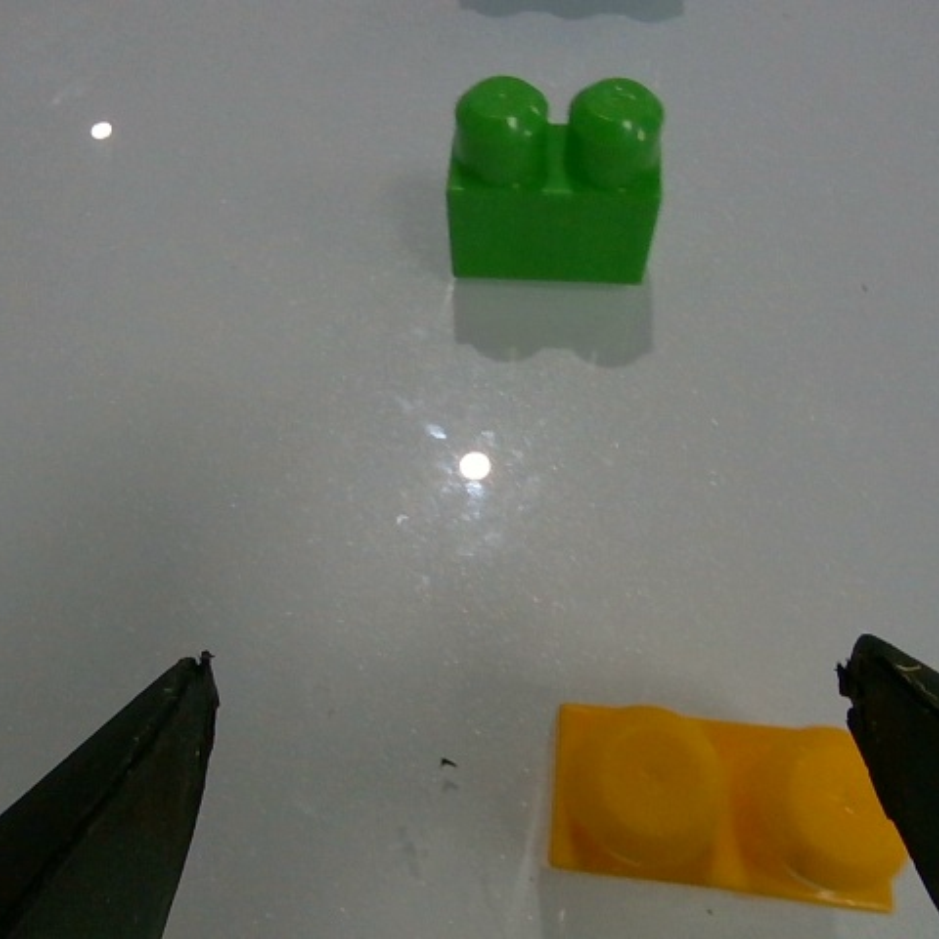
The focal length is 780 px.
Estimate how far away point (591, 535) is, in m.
0.219
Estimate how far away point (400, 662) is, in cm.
20.6
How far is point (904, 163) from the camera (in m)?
0.281
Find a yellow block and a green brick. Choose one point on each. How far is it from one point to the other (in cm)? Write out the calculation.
Yellow block: at (720, 804), depth ≈ 14.1 cm
Green brick: at (556, 182), depth ≈ 22.3 cm
Gap across the image ≈ 14.5 cm
Depth gap = 22.3 - 14.1 = 8.2 cm
Straight-line distance = √(gap across the image² + depth gap²) = √(14.5² + 8.2²) = 16.7 cm
